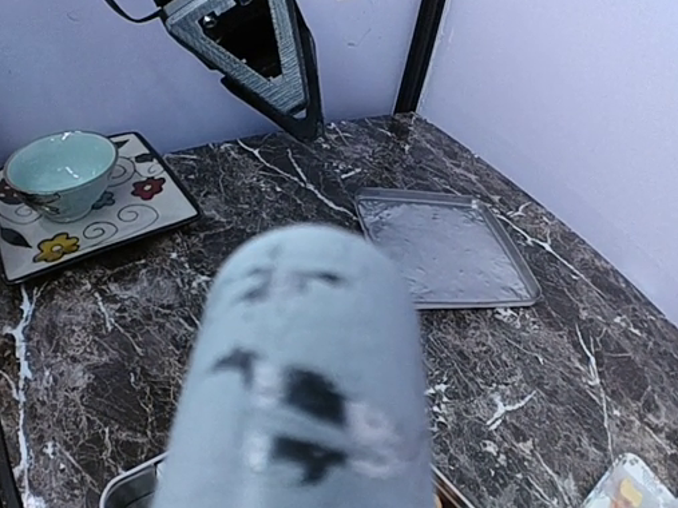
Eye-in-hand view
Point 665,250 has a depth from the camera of 20.6 inches.
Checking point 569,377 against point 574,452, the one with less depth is point 574,452.
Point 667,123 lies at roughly 18.8 inches from the camera.
